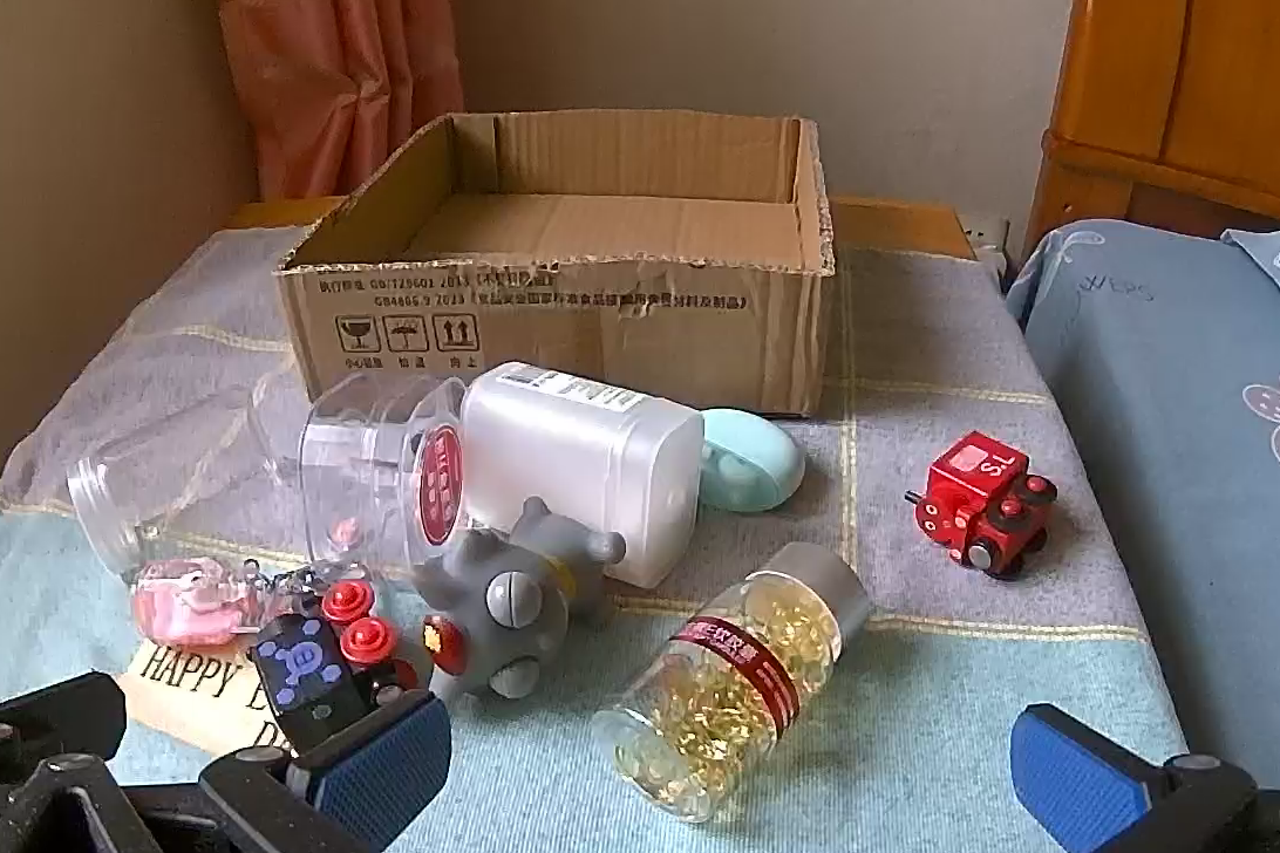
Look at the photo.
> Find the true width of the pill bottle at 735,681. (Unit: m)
0.04 m.
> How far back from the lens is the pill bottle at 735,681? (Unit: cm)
25 cm.
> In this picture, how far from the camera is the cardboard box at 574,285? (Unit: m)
0.36 m.
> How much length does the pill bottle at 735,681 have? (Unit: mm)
99 mm.
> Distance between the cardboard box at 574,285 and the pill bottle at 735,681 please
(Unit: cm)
19 cm.
